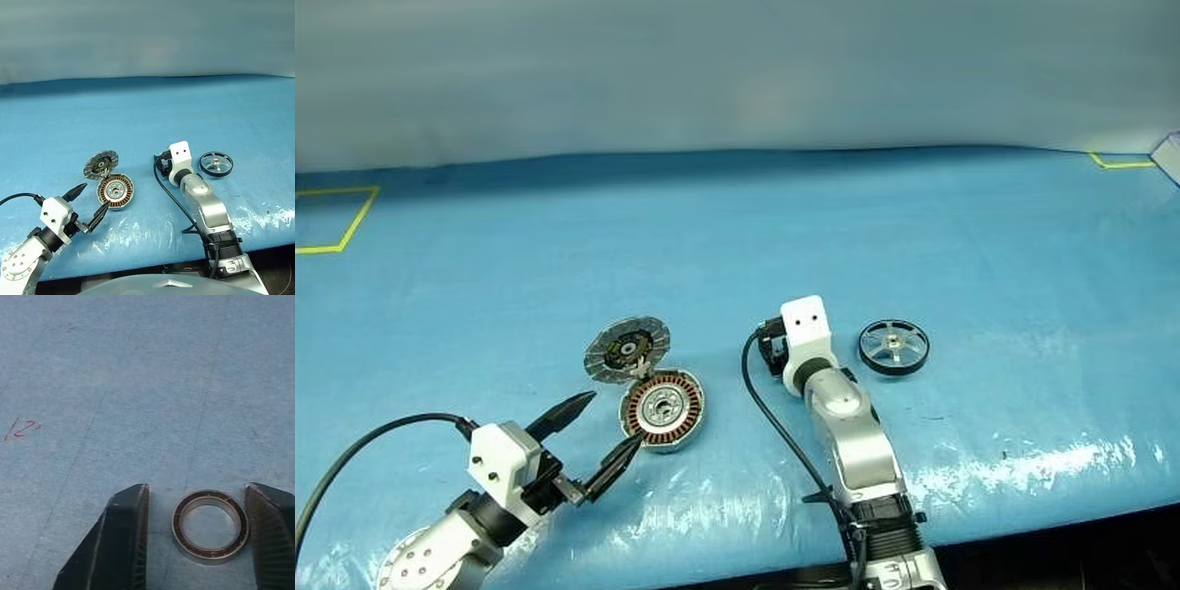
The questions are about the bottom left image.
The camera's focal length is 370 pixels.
- distance from camera to the point at [141, 484]: 0.103 m
- estimated 3D distance, the point at [141, 484] to the point at [20, 491]: 0.038 m
- farther object (the point at [20, 491] | the point at [204, 393]): The point at [204, 393]
- d(the point at [218, 439], the point at [204, 393]): 0.024 m
- the point at [6, 470] to the point at [249, 416] straight line: 0.085 m
- estimated depth of the point at [170, 414]: 0.129 m
- sensor-to-point at [218, 439] distance: 0.121 m
